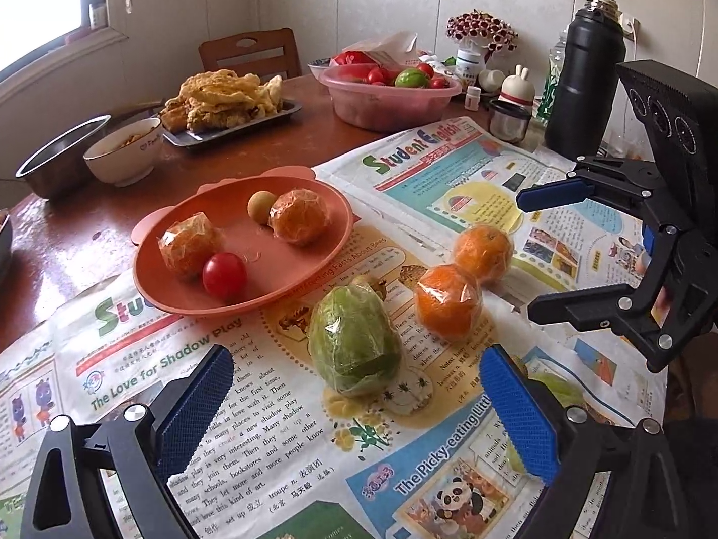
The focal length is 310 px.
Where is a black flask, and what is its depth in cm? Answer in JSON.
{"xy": [584, 75], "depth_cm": 29.8}
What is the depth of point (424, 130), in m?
0.368
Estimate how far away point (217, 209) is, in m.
0.235
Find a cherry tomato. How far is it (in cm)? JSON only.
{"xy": [225, 275], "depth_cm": 17.1}
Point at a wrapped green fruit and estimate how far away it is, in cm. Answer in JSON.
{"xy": [354, 342], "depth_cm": 12.4}
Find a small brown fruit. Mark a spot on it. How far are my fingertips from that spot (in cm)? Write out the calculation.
Where the fingertips would meet: pixel (354, 346), depth ~ 13.1 cm
Small brown fruit: pixel (261, 205), depth ~ 22.4 cm
Ahead = object depth - fingertip depth = 22.4 - 13.1 = 9.3 cm
Right of the fingertips ~ -7.1 cm
Down from the fingertips ~ -8.1 cm
Distance = sqrt(ahead**2 + right**2 + down**2) = sqrt(9.3**2 + (-7.1)**2 + (-8.1)**2) = 14.2 cm
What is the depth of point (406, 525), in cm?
9.9
